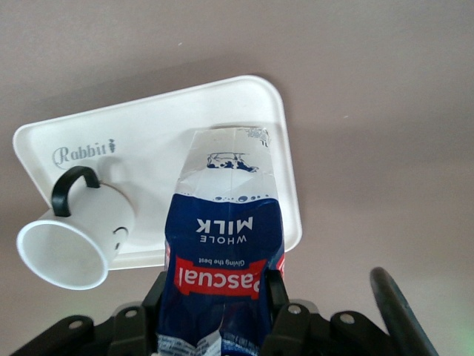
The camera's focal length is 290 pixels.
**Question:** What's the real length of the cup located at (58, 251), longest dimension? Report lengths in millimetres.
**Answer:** That's around 122 millimeters.

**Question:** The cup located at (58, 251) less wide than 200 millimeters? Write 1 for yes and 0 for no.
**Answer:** 1

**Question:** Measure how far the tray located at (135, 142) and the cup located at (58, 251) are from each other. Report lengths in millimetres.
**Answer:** ~153 millimeters

